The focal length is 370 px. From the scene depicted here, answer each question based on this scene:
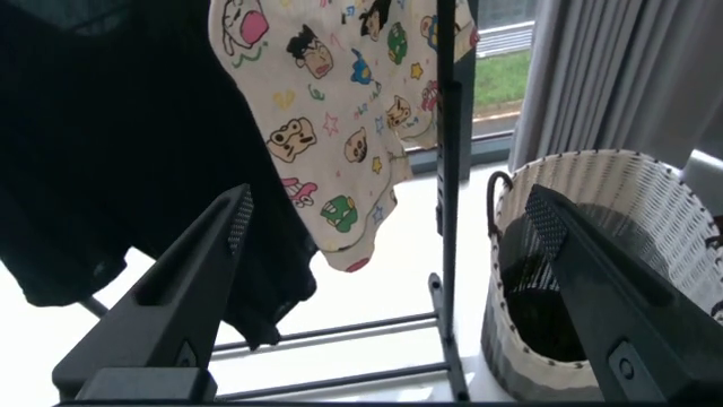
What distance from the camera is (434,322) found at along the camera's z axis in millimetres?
1114

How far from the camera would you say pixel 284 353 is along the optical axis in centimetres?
108.7

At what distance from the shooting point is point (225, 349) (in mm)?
1114

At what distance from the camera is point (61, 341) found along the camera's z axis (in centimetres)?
121.0

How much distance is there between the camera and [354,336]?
111.0 cm

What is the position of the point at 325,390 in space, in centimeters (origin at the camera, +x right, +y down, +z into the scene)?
(-9.0, 51.1, 99.5)

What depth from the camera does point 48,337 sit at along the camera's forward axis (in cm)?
122.2

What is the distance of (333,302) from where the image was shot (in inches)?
47.29

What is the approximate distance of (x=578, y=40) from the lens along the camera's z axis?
0.835m

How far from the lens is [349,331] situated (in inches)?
43.93

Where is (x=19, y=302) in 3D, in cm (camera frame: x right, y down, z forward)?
(-125.8, 36.8, 133.8)
